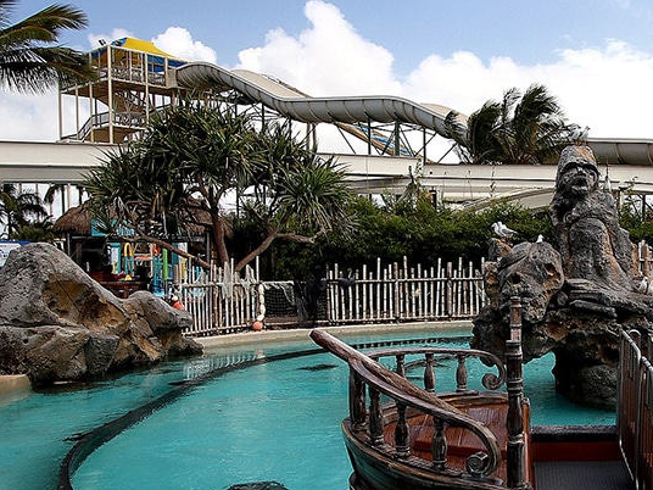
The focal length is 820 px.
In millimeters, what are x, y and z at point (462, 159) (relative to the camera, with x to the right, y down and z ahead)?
(5742, -3552, 33659)

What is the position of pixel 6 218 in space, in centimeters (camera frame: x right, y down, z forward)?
(-1108, -88, 3373)

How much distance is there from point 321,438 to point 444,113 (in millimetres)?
23584

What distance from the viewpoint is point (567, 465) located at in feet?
16.9

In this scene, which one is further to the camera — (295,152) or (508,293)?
(295,152)

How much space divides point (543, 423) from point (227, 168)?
43.7ft

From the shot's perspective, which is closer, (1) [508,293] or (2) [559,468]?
(2) [559,468]

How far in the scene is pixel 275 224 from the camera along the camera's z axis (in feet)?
71.0

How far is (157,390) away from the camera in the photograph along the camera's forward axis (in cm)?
1343

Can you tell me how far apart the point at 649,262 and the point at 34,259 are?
12.2 metres

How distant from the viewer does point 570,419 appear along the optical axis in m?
9.61

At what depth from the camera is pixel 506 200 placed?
23.3 meters

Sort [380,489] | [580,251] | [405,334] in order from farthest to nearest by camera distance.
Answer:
1. [405,334]
2. [580,251]
3. [380,489]

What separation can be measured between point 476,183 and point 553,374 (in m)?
15.9

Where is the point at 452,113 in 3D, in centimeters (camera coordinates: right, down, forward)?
(498, -504, 3146)

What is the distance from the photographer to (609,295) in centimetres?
968

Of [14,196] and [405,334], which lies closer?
[405,334]

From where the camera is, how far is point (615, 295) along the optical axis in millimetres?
9705

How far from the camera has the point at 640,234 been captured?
72.4 feet

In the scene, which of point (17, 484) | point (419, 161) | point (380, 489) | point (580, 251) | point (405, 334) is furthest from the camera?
point (419, 161)

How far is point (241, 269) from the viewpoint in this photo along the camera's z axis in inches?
847

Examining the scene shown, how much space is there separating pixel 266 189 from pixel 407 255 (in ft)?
13.3

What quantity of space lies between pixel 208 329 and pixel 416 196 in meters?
8.08
